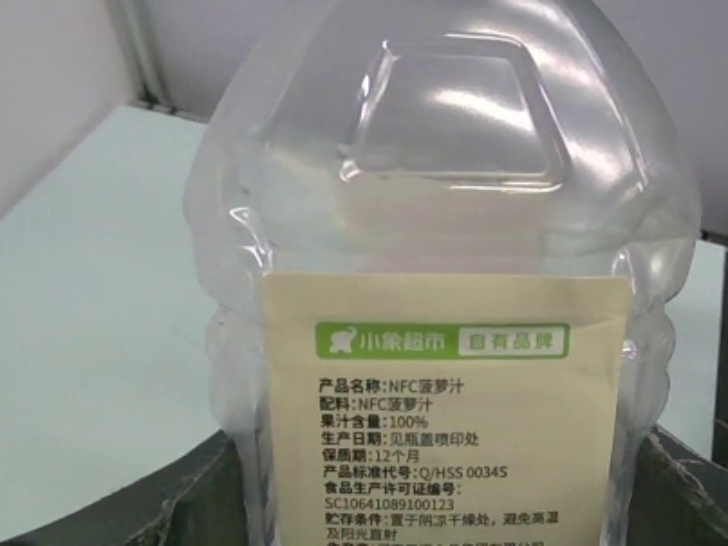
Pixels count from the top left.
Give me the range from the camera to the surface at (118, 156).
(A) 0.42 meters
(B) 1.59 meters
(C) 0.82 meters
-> C
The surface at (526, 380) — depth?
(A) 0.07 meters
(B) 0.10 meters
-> B
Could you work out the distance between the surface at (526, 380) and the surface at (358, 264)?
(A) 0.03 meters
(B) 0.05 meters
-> A
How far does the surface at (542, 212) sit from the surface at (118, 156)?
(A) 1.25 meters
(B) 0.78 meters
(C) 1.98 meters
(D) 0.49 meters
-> B
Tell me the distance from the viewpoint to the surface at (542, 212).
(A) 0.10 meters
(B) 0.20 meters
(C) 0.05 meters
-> A
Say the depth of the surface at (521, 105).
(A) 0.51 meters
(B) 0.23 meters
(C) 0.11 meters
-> C
